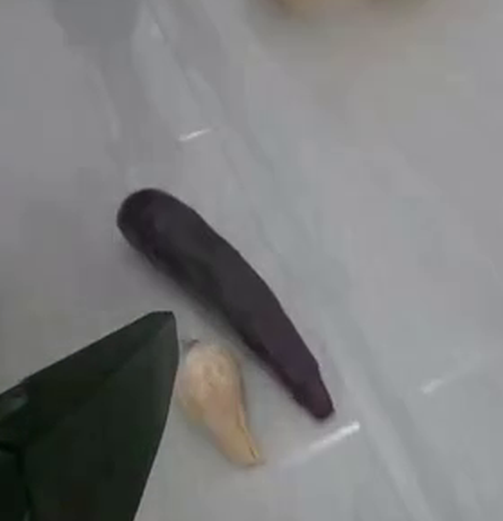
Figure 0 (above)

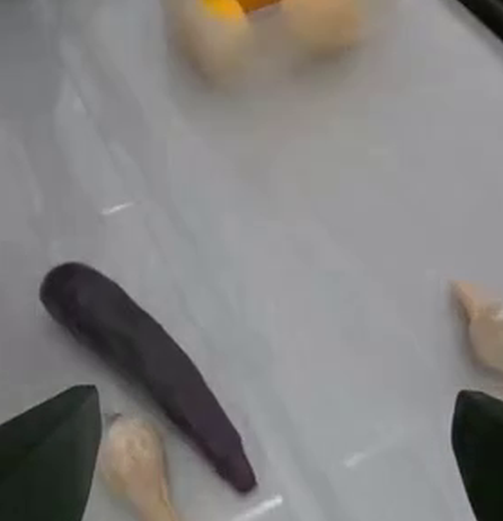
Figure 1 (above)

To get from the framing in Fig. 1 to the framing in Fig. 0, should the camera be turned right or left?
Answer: Left.
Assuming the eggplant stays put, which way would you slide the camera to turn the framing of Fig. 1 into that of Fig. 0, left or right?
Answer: Left.
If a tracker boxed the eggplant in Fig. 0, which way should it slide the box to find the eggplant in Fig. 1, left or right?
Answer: Left.
